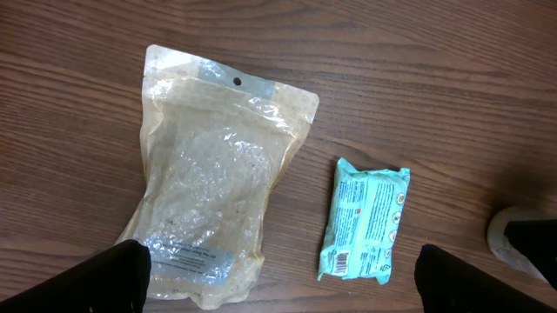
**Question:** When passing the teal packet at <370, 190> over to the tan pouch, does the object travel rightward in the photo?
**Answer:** no

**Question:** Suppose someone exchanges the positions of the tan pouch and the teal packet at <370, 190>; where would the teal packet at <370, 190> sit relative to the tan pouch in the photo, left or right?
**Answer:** left

